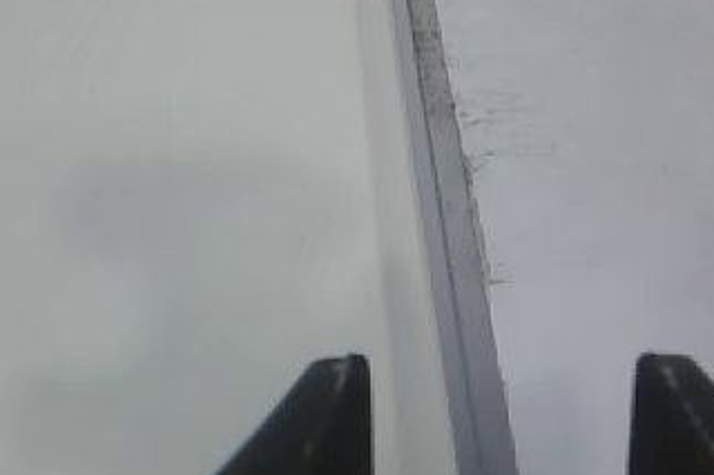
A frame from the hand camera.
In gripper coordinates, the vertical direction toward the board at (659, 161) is down.
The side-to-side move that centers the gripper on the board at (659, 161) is 5.7cm right.
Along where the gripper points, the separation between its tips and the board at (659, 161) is 24.8cm.
